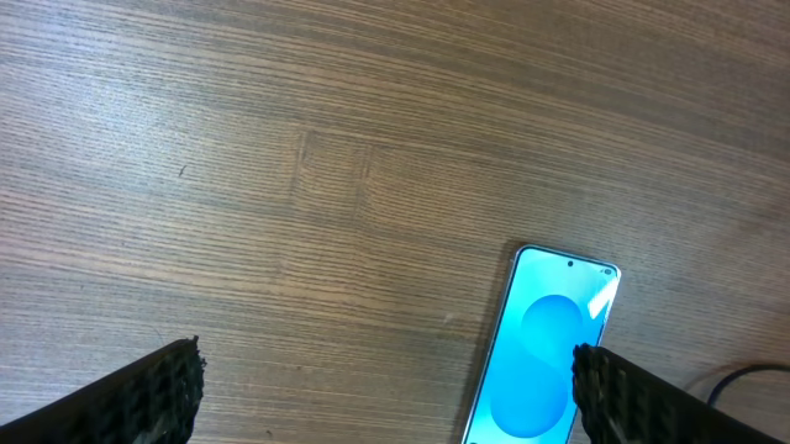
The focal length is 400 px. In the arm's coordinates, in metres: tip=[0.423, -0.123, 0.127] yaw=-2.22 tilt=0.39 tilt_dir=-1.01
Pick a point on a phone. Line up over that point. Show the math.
Phone: at (561, 289)
Spot straight below the gripper: (358, 260)
Error right in the picture ≈ 0.125 m
Error up in the picture ≈ -0.018 m
Picture right, in the arm's axes = (cos(yaw), sin(yaw)) = (cos(-2.22), sin(-2.22)) = (-0.605, -0.797)
Picture up, in the arm's axes = (-sin(yaw), cos(yaw)) = (0.797, -0.605)
Move = error right · picture right + error up · picture up = 0.125 · (-0.605, -0.797) + (-0.018) · (0.797, -0.605) = (-0.090, -0.089) m
New position = tip + move = (0.423, -0.123) + (-0.090, -0.089) = (0.333, -0.212) m
Distance to move = √((-0.090)² + (-0.089)²) = 0.127 m
Lined up before moving (within 0.02 m)? 0.127 ≥ 0.02, so no
